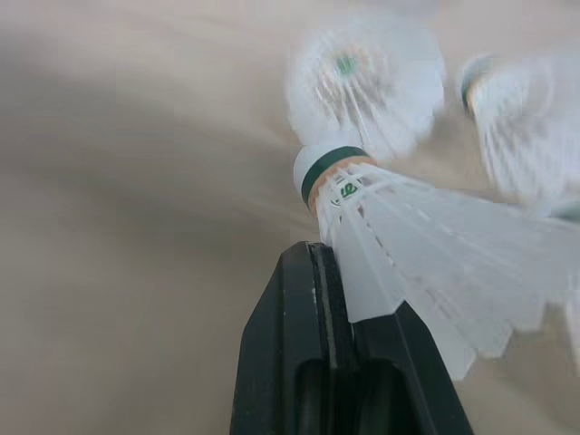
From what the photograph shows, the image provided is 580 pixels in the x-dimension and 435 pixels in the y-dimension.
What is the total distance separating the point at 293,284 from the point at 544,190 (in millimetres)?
145

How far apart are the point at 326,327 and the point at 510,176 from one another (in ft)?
0.481

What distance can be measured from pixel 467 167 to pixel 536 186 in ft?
0.104

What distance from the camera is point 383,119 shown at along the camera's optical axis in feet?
0.543

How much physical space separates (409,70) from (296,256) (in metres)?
0.130

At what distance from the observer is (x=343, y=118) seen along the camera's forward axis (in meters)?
0.164

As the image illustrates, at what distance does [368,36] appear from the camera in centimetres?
17.9

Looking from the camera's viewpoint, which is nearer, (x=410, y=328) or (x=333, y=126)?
(x=410, y=328)

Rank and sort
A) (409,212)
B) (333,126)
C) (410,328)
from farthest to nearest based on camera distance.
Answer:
(333,126) > (409,212) > (410,328)

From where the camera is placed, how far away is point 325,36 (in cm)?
18.4

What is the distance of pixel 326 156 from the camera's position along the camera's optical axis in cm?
10.8

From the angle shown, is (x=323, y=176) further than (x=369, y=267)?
Yes

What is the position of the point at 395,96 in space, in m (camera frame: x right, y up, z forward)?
(0.049, 0.058, 0.167)

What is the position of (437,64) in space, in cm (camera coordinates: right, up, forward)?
(6.8, 7.3, 16.7)

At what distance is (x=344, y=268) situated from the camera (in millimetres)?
75

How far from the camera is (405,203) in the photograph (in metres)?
0.096

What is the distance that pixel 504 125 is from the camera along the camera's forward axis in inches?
6.85

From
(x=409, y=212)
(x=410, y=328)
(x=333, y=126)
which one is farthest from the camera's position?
(x=333, y=126)

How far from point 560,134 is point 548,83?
30 mm

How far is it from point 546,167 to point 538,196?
0.051 ft

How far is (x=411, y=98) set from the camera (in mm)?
164

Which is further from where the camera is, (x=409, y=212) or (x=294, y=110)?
(x=294, y=110)

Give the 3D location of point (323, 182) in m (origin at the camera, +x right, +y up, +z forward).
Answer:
(0.009, 0.011, 0.104)
